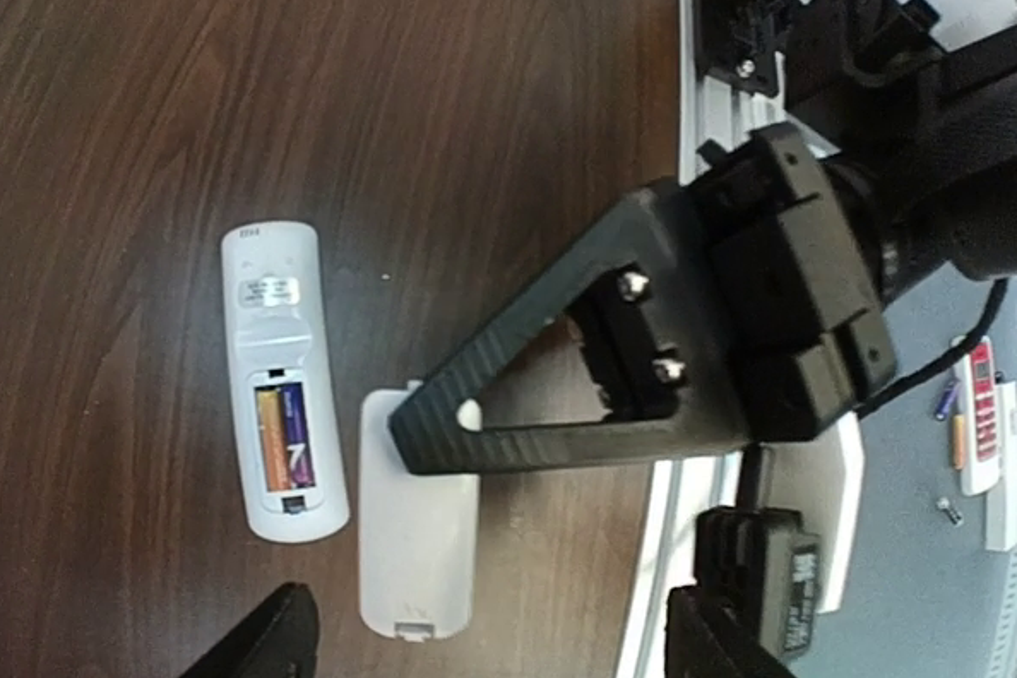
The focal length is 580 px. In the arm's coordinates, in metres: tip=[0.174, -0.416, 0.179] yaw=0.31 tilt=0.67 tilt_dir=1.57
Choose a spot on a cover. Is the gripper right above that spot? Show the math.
Cover: pixel (418, 550)
Spot straight below the gripper: (454, 574)
Gap right in the image ≈ -0.009 m
Gap up in the image ≈ 0.006 m
Image right, in the arm's axes = (cos(yaw), sin(yaw)) = (cos(0.31), sin(0.31)) = (0.952, 0.305)
Image up, in the arm's axes = (-sin(yaw), cos(yaw)) = (-0.305, 0.952)
Move = gap right × image right + gap up × image up = -0.009 × (0.952, 0.305) + 0.006 × (-0.305, 0.952) = (-0.010, 0.003) m
Target = tip + move = (0.174, -0.416) + (-0.010, 0.003) = (0.164, -0.413) m
Length of the move = √((-0.010)² + 0.003²) = 0.010 m
Lined up (within 0.02 m)? 0.010 < 0.02, so yes
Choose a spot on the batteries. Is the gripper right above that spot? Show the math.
Batteries: pixel (288, 439)
Spot straight below the gripper: (454, 574)
Gap right in the image ≈ -0.051 m
Gap up in the image ≈ 0.030 m
Image right, in the arm's axes = (cos(yaw), sin(yaw)) = (cos(0.31), sin(0.31)) = (0.952, 0.305)
Image up, in the arm's axes = (-sin(yaw), cos(yaw)) = (-0.305, 0.952)
Move = gap right × image right + gap up × image up = -0.051 × (0.952, 0.305) + 0.030 × (-0.305, 0.952) = (-0.058, 0.013) m
Target = tip + move = (0.174, -0.416) + (-0.058, 0.013) = (0.116, -0.403) m
Length of the move = √((-0.058)² + 0.013²) = 0.059 m
Lined up (within 0.02 m)? 0.059 ≥ 0.02, so no
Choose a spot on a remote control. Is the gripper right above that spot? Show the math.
Remote control: pixel (273, 327)
Spot straight below the gripper: (454, 574)
Gap right in the image ≈ -0.059 m
Gap up in the image ≈ 0.077 m
Image right, in the arm's axes = (cos(yaw), sin(yaw)) = (cos(0.31), sin(0.31)) = (0.952, 0.305)
Image up, in the arm's axes = (-sin(yaw), cos(yaw)) = (-0.305, 0.952)
Move = gap right × image right + gap up × image up = -0.059 × (0.952, 0.305) + 0.077 × (-0.305, 0.952) = (-0.080, 0.055) m
Target = tip + move = (0.174, -0.416) + (-0.080, 0.055) = (0.094, -0.361) m
Length of the move = √((-0.080)² + 0.055²) = 0.097 m
Lined up (within 0.02 m)? 0.097 ≥ 0.02, so no
